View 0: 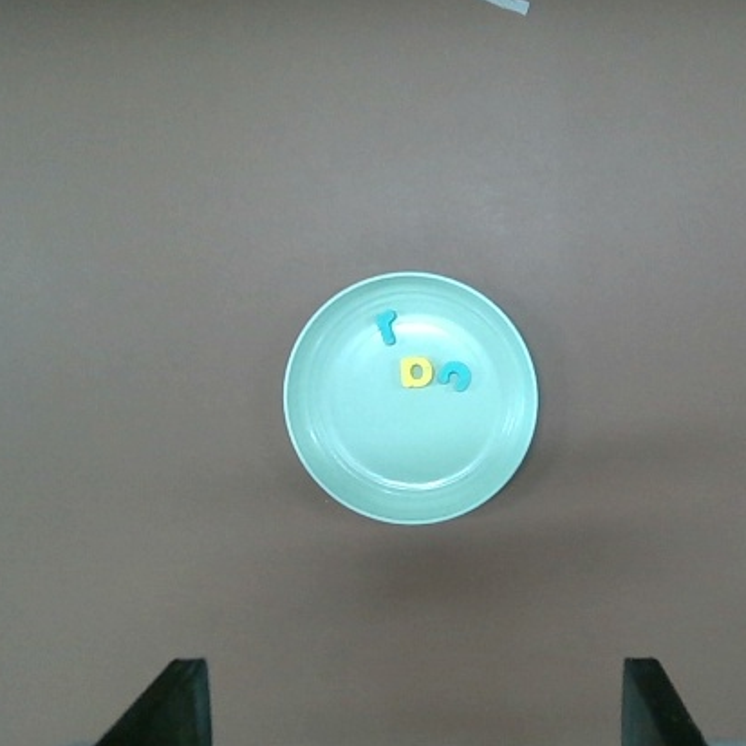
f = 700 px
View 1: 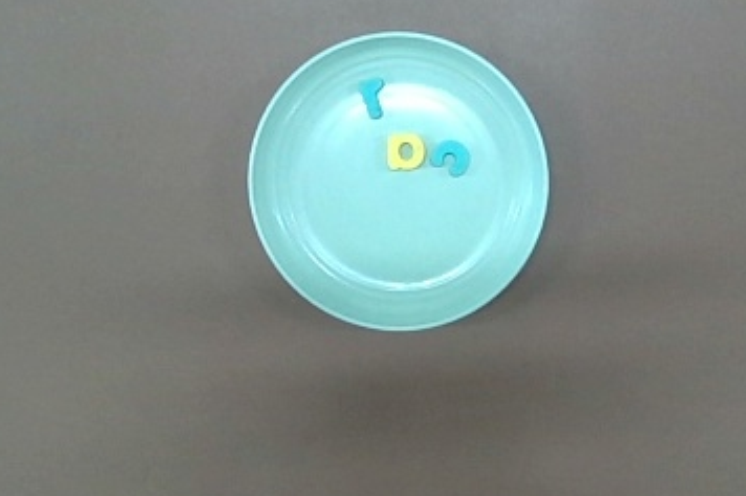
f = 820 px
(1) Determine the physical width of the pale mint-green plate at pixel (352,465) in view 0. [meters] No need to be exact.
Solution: To fit around the pale mint-green plate at pixel (352,465) in view 0, the fingers should spread 0.20 m.
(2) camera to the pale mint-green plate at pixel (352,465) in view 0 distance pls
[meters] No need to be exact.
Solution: The pale mint-green plate at pixel (352,465) in view 0 sits 0.57 m from the camera.
